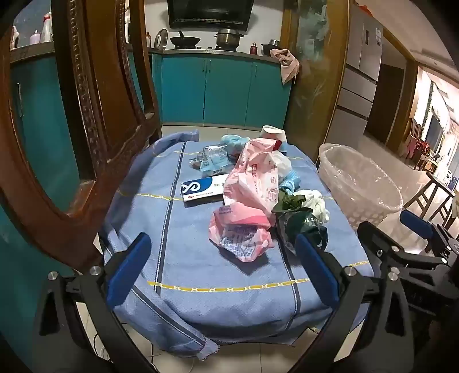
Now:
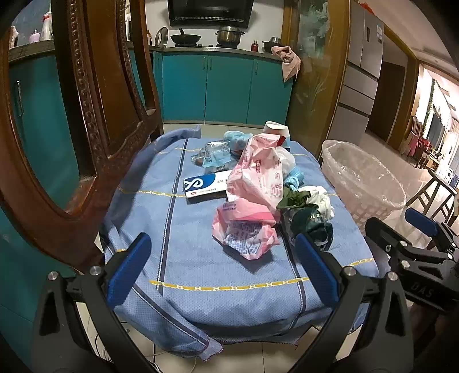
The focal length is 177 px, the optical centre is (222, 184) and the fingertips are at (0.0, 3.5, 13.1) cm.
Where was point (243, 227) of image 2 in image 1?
[238, 230]
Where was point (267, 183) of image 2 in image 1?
[263, 187]
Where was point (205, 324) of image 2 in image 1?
[201, 324]
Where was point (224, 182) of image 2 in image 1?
[221, 186]
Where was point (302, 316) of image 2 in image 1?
[297, 318]
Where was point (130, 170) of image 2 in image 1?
[129, 173]
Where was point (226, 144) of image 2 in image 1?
[223, 148]
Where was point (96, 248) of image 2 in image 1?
[95, 249]
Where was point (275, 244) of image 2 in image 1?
[270, 247]
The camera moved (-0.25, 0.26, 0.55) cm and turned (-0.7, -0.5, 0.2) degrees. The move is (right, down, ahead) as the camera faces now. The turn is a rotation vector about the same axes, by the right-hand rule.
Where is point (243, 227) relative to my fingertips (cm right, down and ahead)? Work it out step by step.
Match in image 1: (238, 230)
Lens distortion: small
Without the rotation = (238, 230) rotated by (0.7, 0.5, -0.2) degrees = (240, 228)
Shift in x = 240 - 243 = -3 px, too small to triangulate
Estimated depth ≈ 20.1 cm
Right of the camera = (x - centre x) * depth / focal length = (243 - 222) * 20.1 / 177 = 2.4 cm
Down from the camera = (y - centre y) * depth / focal length = (227 - 184) * 20.1 / 177 = 4.9 cm
Offset = (right, down, depth) - fingertips = (2.4, 4.9, 20.1) - (0.0, 3.5, 13.1) = (2.4, 1.4, 7.0) cm
Would closing now pinch that exact spot? no
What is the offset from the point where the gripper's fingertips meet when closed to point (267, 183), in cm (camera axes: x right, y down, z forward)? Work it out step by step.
Match in image 1: (263, 187)
Lens distortion: small
Without the rotation = (263, 187) rotated by (0.7, 0.5, -0.2) degrees = (265, 185)
Shift in x = 265 - 267 = -2 px, too small to triangulate
Estimated depth ≈ 25.5 cm
Right of the camera ≈ 6.7 cm
Down from the camera ≈ -0.2 cm
Offset = (right, down, depth) - fingertips = (6.7, -0.2, 25.5) - (0.0, 3.5, 13.1) = (6.7, -3.7, 12.4) cm
Would closing now pinch that exact spot? no
